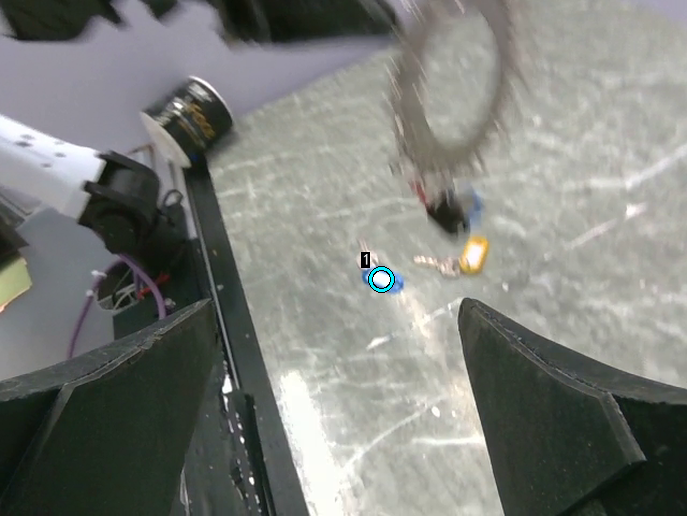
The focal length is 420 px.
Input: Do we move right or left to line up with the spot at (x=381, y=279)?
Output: Right
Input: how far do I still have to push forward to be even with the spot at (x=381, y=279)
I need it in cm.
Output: About 19.5 centimetres
